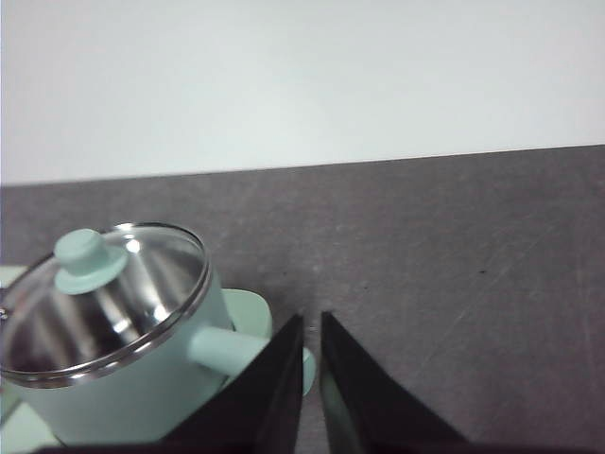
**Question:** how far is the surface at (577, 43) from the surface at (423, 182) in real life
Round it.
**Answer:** ~28 cm

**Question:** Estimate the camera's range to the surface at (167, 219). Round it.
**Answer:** Estimated at 67 cm.

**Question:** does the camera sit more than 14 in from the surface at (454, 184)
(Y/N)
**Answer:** Y

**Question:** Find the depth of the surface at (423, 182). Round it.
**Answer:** Approximately 65 cm.

